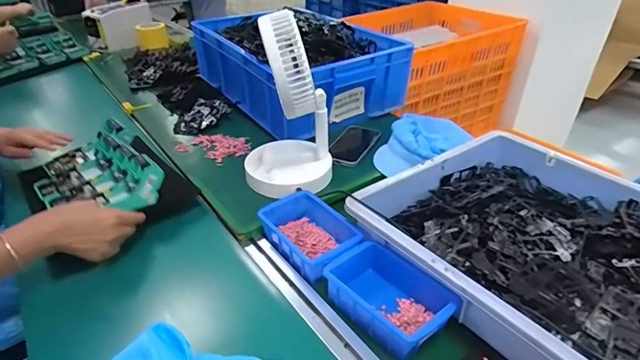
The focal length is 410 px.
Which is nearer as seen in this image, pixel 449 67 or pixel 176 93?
pixel 176 93

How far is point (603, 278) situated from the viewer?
0.500 meters

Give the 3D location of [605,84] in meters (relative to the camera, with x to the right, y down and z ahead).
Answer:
(1.593, -0.530, 2.471)

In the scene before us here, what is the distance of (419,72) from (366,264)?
794 millimetres

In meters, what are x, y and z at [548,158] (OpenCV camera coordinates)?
(0.366, -0.034, 0.696)

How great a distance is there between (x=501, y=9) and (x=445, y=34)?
0.210m

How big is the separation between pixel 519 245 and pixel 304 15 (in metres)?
0.708

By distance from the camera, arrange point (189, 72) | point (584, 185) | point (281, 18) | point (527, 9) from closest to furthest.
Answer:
point (281, 18) → point (584, 185) → point (189, 72) → point (527, 9)

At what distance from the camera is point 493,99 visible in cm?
147.4

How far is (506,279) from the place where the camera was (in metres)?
0.504

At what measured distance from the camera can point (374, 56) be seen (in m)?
0.841

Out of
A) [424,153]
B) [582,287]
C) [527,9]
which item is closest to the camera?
[582,287]

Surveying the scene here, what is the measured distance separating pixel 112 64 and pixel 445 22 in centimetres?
116.8

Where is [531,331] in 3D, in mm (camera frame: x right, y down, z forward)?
(206, 149, 414)

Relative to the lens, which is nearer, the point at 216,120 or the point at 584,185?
the point at 584,185

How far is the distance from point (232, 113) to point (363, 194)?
0.456 m

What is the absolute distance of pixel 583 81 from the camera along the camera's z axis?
1.736m

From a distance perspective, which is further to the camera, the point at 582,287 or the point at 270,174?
the point at 270,174

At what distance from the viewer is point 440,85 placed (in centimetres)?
131.4

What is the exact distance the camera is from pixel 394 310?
1.734ft

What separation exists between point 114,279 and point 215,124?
1.412 feet

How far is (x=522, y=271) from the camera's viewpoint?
1.671 feet

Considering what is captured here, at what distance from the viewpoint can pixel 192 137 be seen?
87.5cm
